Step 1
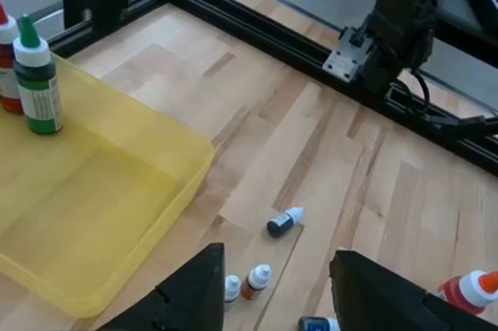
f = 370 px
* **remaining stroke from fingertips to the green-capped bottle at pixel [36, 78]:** 24.9 cm
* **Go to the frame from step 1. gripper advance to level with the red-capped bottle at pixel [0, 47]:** 25.6 cm
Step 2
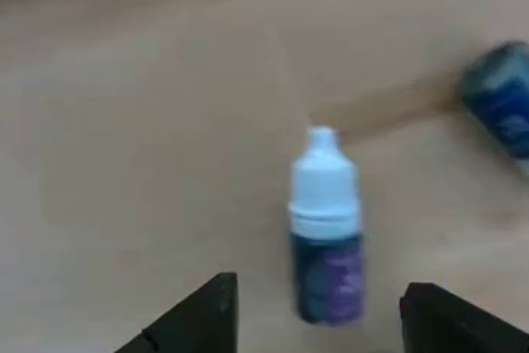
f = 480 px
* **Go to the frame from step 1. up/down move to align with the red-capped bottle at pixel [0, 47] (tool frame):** Up by 7.1 cm
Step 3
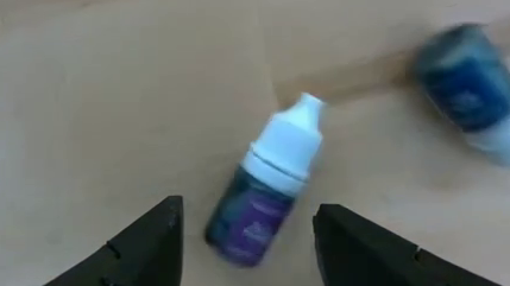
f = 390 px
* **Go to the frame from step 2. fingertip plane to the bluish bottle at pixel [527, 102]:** 1.3 cm
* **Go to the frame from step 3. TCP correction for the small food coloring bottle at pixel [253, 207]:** Left by 0.1 cm / up by 0.6 cm
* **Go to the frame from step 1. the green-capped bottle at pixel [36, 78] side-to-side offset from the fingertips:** Left by 20.3 cm
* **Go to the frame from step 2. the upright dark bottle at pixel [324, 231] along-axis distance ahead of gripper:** 1.0 cm
